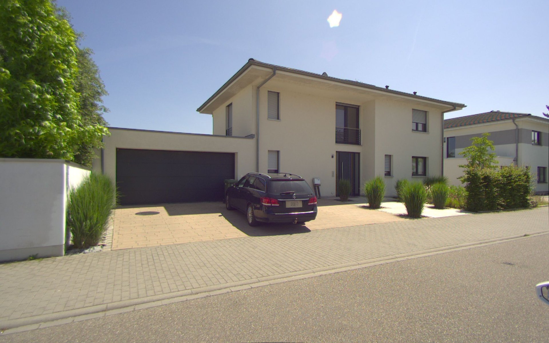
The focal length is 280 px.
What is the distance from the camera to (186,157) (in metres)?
12.5

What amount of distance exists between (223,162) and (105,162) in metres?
4.76

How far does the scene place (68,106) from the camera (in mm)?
5963

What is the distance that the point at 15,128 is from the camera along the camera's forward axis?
5.19 meters

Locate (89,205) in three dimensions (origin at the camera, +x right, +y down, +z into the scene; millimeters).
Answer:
(-3929, 639, 5917)

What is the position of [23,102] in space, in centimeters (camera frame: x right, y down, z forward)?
(-462, -125, 514)

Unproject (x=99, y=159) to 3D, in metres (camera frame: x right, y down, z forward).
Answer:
(-6.70, -0.49, 10.63)

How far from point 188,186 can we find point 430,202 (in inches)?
467

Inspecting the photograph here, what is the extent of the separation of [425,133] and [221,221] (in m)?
15.3

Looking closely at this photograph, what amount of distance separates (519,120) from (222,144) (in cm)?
2603

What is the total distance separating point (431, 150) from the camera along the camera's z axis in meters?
18.5

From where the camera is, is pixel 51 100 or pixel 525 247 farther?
pixel 525 247

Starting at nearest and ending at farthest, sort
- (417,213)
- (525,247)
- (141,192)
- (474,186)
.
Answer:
(525,247) → (417,213) → (141,192) → (474,186)

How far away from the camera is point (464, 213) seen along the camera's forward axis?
11316 mm

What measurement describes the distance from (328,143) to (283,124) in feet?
9.98

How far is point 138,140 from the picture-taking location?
11.3 meters

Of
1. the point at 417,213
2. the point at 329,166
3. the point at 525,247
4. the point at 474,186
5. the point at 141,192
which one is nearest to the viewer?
the point at 525,247

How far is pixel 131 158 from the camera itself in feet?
37.9

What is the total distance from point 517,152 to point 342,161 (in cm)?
1852

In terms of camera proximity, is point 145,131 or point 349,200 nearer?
point 145,131

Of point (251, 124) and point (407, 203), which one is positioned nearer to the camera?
point (407, 203)

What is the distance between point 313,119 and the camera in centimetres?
1526

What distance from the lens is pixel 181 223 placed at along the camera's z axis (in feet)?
27.4
